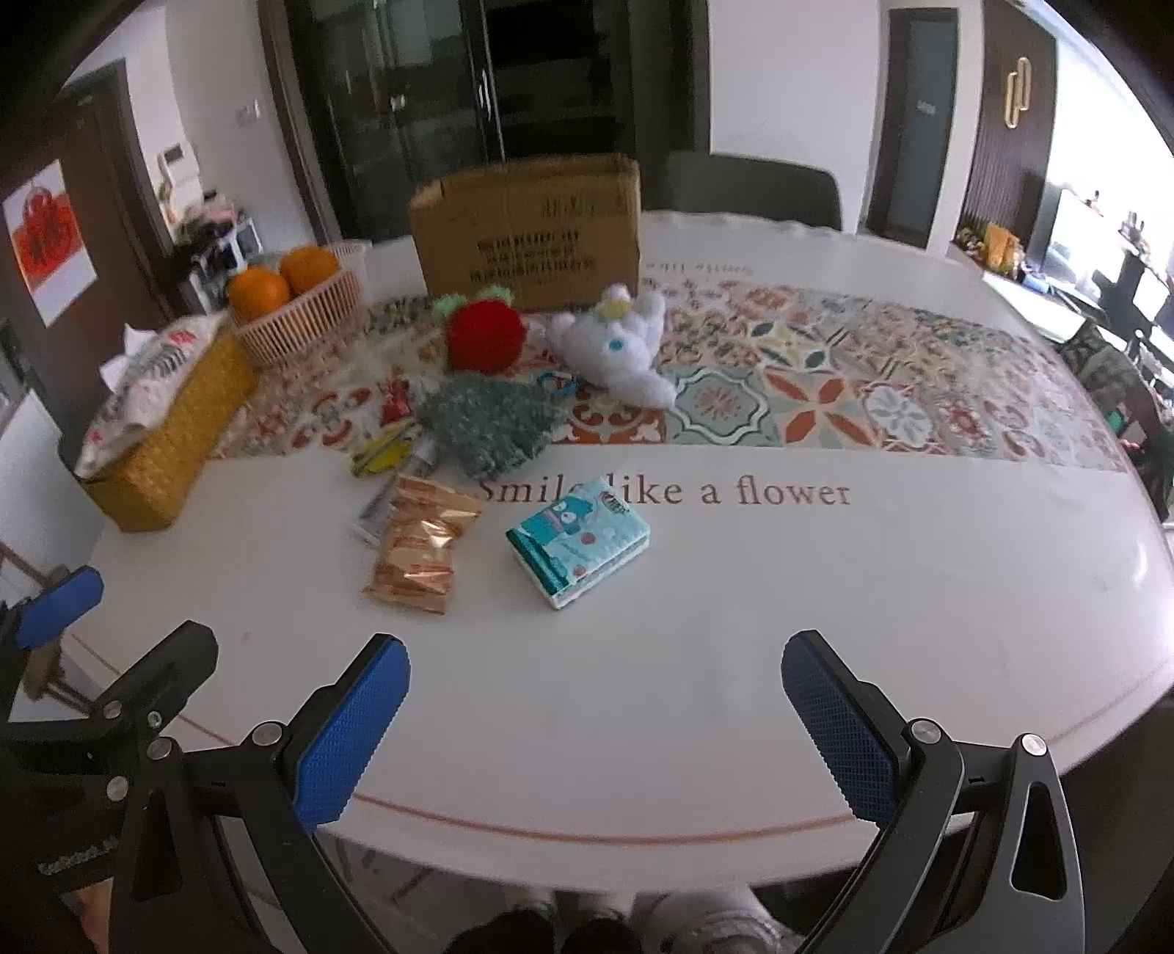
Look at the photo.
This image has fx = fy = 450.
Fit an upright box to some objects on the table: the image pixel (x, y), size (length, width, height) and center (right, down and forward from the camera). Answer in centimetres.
copper foil snack packet: [414, 566], [7.7, 6.1, 3.4], [-10.5, 4.5, 27.5] cm
gray-green plush toy: [492, 427], [11.9, 8.8, 3.8], [-7.2, -4.2, 34.3] cm

